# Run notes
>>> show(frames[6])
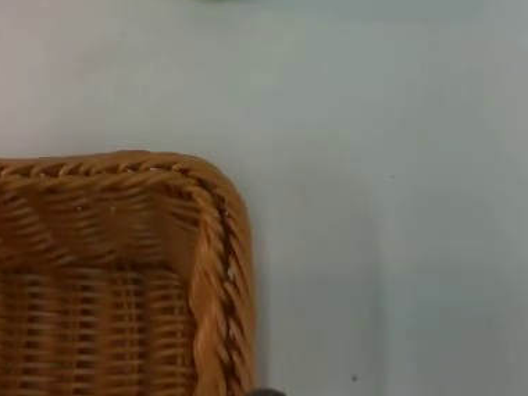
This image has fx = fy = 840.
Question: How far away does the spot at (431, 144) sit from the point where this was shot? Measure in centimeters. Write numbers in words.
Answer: forty centimetres

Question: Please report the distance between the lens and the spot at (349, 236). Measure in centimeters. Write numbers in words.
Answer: thirty-eight centimetres

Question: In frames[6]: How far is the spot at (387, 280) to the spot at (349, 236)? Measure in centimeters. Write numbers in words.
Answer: three centimetres

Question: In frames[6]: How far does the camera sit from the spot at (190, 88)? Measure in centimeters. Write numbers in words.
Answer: forty-two centimetres

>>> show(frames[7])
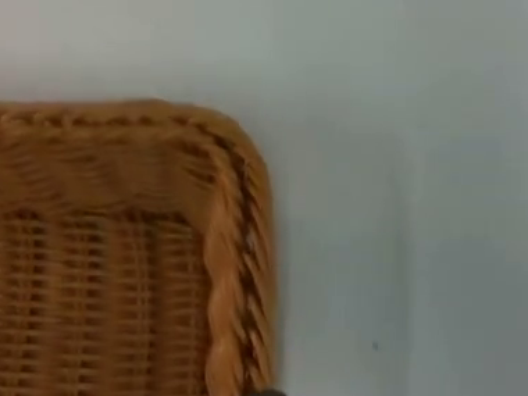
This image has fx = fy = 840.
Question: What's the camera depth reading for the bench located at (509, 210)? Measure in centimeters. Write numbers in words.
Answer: thirty-five centimetres

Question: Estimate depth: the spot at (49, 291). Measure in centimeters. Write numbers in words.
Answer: thirty-five centimetres

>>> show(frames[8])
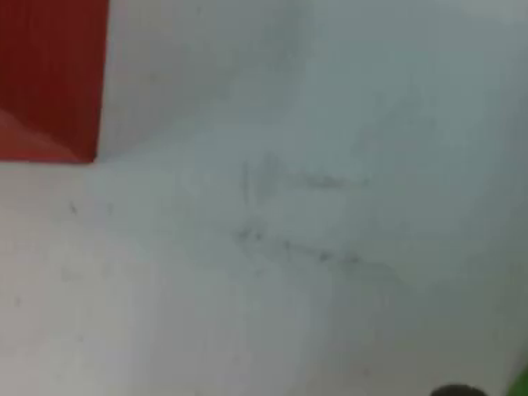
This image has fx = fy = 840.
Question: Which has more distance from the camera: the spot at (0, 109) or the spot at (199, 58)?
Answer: the spot at (199, 58)

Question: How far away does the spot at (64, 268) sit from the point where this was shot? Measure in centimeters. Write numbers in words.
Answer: fifteen centimetres

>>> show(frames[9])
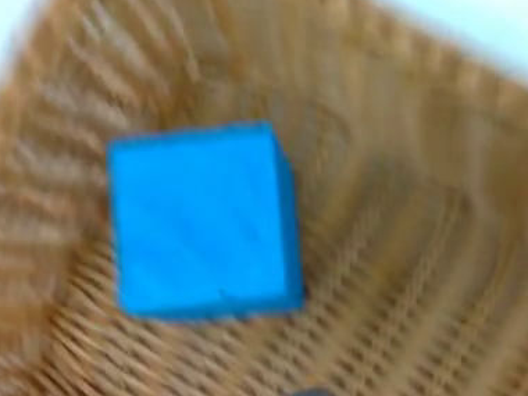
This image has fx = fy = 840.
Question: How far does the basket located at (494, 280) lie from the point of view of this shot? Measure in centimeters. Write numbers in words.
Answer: twenty-nine centimetres

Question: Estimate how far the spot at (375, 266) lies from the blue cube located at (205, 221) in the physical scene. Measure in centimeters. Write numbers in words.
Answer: eight centimetres

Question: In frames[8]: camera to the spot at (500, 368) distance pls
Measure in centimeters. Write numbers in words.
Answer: fourteen centimetres

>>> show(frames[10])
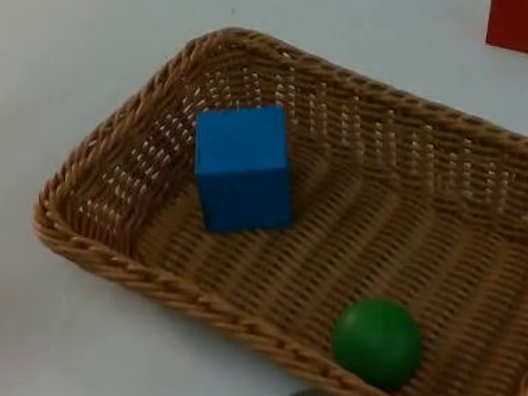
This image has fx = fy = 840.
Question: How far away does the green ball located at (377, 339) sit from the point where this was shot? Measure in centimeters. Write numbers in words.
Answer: forty centimetres

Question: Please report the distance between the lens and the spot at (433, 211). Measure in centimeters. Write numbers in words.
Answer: fifty centimetres

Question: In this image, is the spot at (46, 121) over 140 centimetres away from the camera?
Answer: no

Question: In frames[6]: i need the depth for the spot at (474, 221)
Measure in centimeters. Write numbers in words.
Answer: thirty-eight centimetres

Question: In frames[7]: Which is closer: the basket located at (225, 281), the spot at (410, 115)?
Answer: the basket located at (225, 281)

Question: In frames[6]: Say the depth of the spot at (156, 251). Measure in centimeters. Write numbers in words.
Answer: thirty-seven centimetres

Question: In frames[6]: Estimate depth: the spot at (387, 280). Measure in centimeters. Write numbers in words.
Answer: thirty-seven centimetres

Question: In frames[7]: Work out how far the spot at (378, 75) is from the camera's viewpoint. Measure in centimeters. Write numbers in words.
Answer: thirty-seven centimetres

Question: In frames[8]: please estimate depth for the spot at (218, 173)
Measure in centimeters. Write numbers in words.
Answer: fifteen centimetres

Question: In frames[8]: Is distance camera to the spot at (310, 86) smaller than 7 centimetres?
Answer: no

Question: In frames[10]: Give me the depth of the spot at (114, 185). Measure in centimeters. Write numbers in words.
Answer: fifty centimetres

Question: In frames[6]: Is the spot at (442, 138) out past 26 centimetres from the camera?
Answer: yes

